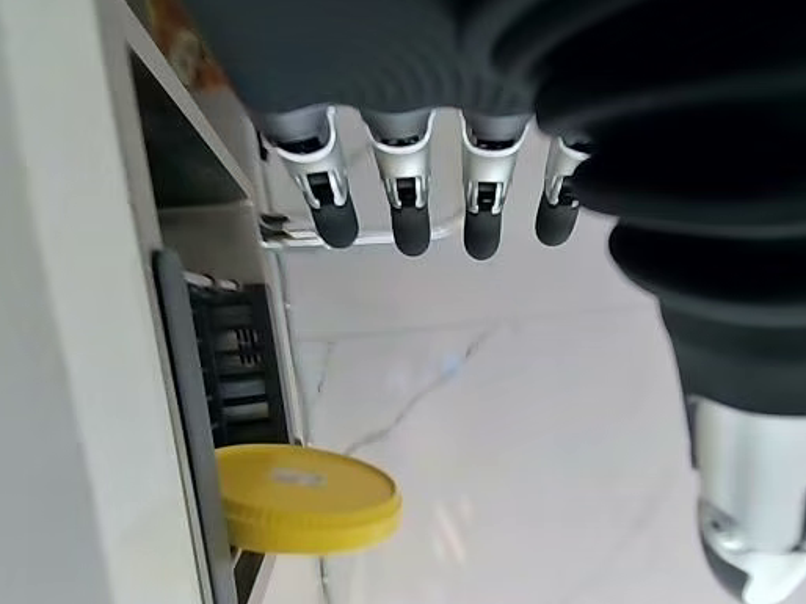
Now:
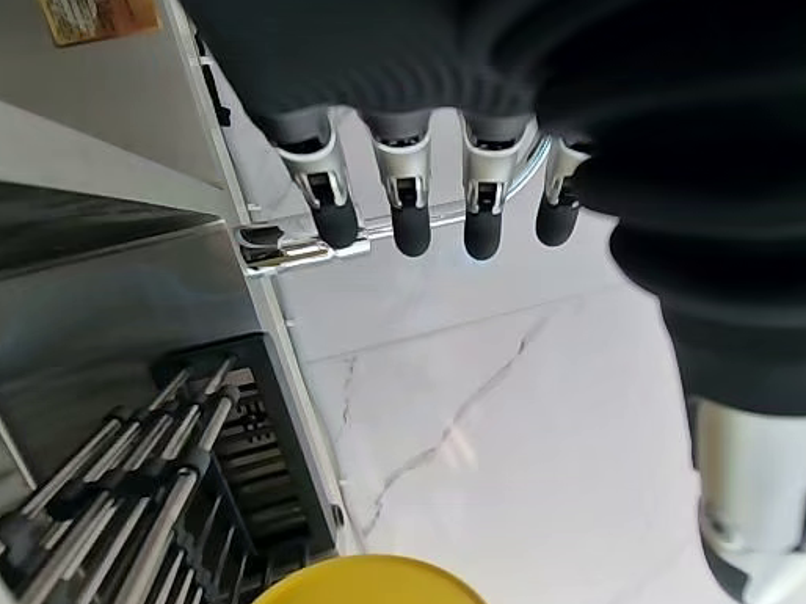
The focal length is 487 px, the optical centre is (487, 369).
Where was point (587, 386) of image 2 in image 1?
[526, 395]
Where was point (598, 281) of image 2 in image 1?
[539, 308]
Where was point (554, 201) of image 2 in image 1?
on the gripper
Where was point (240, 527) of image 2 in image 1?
[218, 433]
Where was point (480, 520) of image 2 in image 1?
[423, 503]
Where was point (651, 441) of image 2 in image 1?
[581, 455]
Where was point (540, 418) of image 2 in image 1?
[483, 417]
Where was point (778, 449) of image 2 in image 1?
on the gripper
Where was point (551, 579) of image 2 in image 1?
[483, 576]
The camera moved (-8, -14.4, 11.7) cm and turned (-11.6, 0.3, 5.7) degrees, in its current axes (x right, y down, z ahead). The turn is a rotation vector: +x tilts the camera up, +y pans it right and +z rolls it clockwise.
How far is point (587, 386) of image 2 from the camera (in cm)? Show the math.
Match in image 1: (526, 395)
Lens distortion: small
With the camera's turn undone = (526, 395) rotated by (11.6, -0.3, -5.7) degrees = (521, 292)
Shift in y = 292 - 386 = -94 px
Pixels from centre = 292 - 369 = -77 px
Depth = (focal length * move down - pixels from centre * move ahead) / shift = (487 * (-14.4) - (-77) * 11.7) / (-94) = (-7012.8 - (-900.9)) / (-94) = -6111.9 / (-94) = 65.0 cm
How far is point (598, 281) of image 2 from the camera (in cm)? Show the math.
Match in image 1: (539, 308)
Lens distortion: small
With the camera's turn undone = (539, 308) rotated by (11.6, -0.3, -5.7) degrees = (527, 199)
Shift in y = 199 - 281 = -82 px
Pixels from centre = 199 - 369 = -170 px
Depth = (focal length * move down - pixels from centre * move ahead) / shift = (487 * (-14.4) - (-170) * 11.7) / (-82) = (-7012.8 - (-1989)) / (-82) = -5023.8 / (-82) = 61.3 cm
